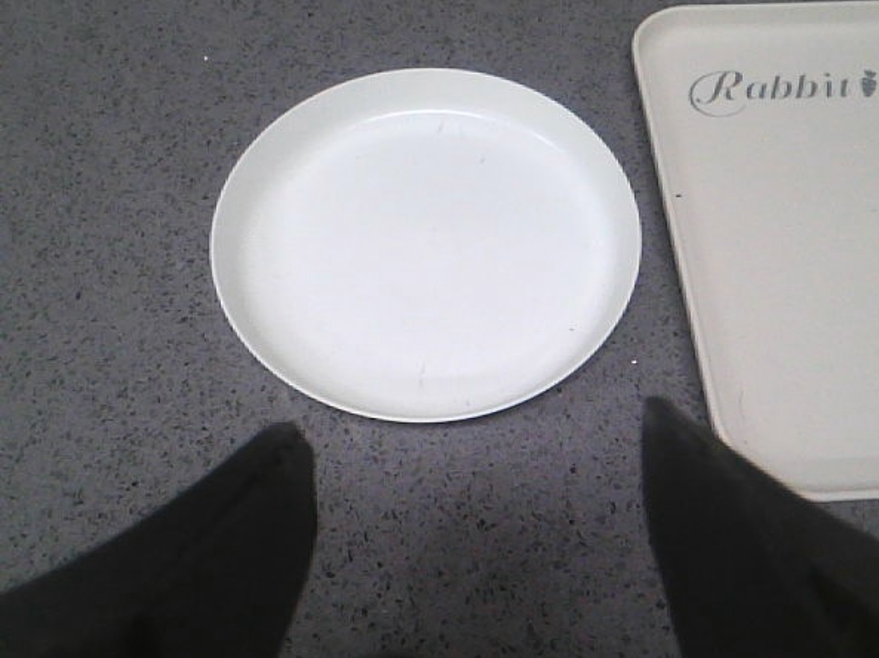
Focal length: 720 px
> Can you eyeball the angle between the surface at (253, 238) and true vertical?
roughly 55 deg
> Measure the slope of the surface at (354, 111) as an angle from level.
roughly 39 deg
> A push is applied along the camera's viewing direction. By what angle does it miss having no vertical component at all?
roughly 62 deg
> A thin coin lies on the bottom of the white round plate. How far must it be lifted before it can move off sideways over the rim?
roughly 0.7 inches
